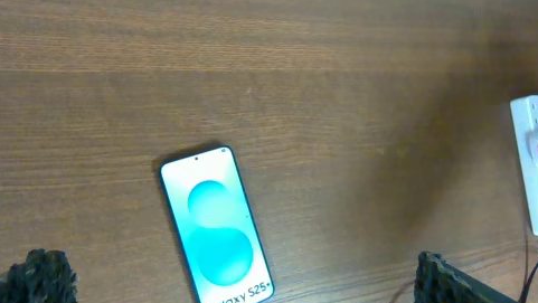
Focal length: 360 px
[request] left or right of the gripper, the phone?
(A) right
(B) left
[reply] B
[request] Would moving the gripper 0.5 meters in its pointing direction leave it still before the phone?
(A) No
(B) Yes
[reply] A
